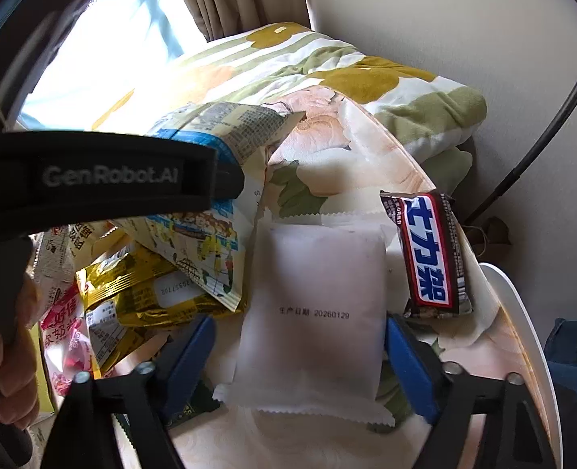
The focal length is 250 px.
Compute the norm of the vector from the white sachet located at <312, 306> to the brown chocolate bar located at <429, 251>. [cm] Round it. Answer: about 6 cm
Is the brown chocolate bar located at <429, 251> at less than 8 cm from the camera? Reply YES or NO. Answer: NO
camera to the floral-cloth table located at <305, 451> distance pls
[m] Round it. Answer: about 0.10 m
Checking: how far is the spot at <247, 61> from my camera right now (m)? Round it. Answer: about 0.64 m
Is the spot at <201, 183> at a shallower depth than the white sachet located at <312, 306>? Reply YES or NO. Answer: YES
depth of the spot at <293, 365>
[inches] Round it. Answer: about 4 in
